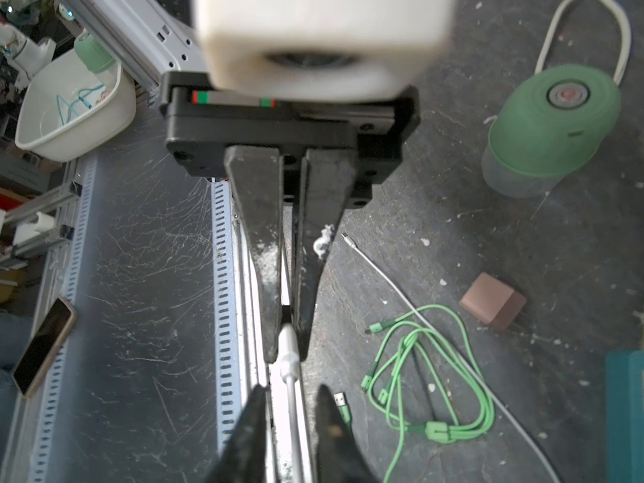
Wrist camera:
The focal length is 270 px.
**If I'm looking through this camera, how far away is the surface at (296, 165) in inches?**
4.4 in

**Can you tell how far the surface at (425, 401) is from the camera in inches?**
12.4 in

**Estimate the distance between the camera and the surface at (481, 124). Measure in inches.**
15.6 in

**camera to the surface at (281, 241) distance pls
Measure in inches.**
4.1 in

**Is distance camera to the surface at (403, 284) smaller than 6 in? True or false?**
False

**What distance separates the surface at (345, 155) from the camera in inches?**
4.2 in

